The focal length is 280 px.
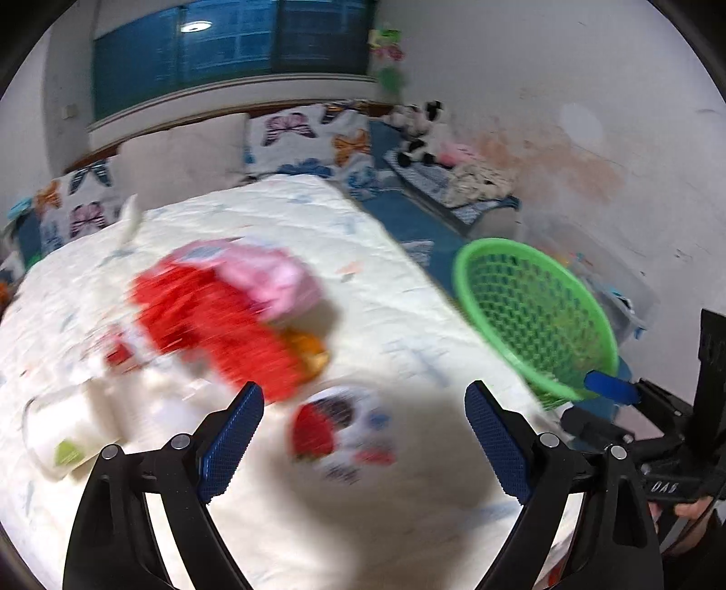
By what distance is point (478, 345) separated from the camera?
24.5 cm

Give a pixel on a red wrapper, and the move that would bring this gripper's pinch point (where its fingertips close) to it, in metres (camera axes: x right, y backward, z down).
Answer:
[213, 318], offset (-0.078, -0.002, -0.030)

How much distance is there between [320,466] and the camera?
0.147 m

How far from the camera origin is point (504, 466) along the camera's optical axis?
0.070 metres

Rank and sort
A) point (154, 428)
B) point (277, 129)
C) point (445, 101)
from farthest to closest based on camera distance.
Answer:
point (445, 101)
point (277, 129)
point (154, 428)

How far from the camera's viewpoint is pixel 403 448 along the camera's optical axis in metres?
0.176

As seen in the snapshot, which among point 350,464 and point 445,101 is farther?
point 445,101

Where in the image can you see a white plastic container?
[68,427]

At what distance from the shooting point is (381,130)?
1.175 metres

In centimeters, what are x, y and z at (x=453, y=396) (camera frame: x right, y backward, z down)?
(7.4, -20.8, 7.0)

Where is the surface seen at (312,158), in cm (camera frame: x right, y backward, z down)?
(-19.9, -100.9, -61.1)

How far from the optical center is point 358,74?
151.5cm

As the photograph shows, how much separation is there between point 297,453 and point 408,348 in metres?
0.130

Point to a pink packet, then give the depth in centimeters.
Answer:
(268, 282), 16.5 centimeters

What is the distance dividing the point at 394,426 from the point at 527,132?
1.142 m

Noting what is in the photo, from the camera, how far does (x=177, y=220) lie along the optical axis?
38.8 cm

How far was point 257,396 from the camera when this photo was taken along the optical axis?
0.333 ft

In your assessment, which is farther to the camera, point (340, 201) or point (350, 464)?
point (340, 201)

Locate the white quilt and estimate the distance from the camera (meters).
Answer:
[318,499], 0.146 meters

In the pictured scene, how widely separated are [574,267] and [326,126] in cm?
103.5

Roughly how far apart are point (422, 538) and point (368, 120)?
1382mm
